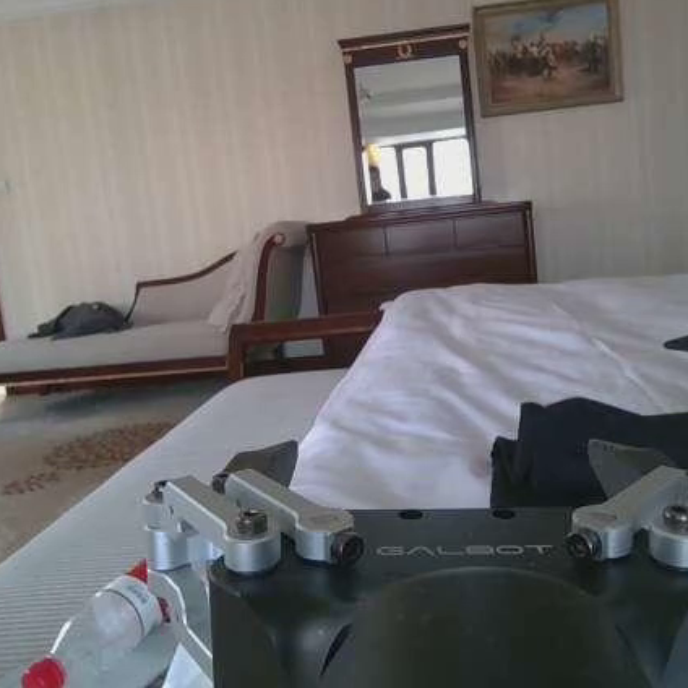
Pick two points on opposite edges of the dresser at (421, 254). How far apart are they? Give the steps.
Real size ≈ 114.2 cm
Endpoints: (315, 269), (532, 239)
Size in pixels = sqrt((532 - 315)^2 + (269 - 239)^2) = 219 px
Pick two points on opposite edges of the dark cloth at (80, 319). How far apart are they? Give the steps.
Real size ≈ 46.3 cm
Endpoints: (39, 325), (121, 314)
Size in pixels = sqrt((121 - 39)^2 + (325 - 314)^2) = 83 px
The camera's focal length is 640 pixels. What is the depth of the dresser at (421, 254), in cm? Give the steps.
Depth = focal length * real size / size in pixels = 640 * 114.2 / 219 = 333.7 cm
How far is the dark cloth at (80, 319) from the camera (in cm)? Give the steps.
Depth = focal length * real size / size in pixels = 640 * 46.3 / 83 = 357.0 cm
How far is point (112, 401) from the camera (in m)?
3.564
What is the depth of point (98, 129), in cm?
382.7
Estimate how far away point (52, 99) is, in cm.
381.8
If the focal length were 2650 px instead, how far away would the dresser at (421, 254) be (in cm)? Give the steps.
Depth = focal length * real size / size in pixels = 2650 * 114.2 / 219 = 1381.9 cm
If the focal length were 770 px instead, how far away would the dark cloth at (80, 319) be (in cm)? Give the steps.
Depth = focal length * real size / size in pixels = 770 * 46.3 / 83 = 429.5 cm
